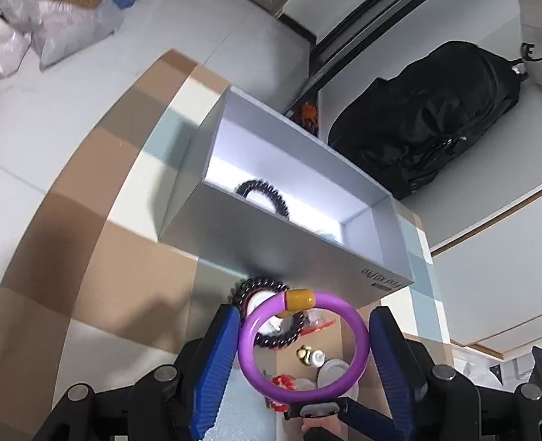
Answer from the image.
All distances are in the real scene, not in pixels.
[INFO] the spot at x=145, y=207–the spot at x=293, y=287 distance: 11.8 cm
[INFO] nearest pick (the spot at x=293, y=287, the spot at x=308, y=108): the spot at x=293, y=287
[INFO] the spot at x=349, y=66 distance to camera: 130.2 cm
